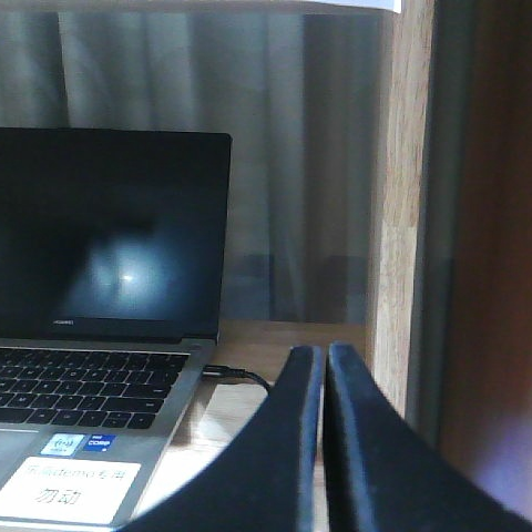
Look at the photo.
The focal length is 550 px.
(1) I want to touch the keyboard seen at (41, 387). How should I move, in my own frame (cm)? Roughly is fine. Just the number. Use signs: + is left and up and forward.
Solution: [23, -20, 29]
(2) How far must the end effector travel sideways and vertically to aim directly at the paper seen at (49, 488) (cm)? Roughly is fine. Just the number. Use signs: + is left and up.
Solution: [17, -20]
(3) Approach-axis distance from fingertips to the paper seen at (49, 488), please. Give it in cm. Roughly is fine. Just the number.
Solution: 17
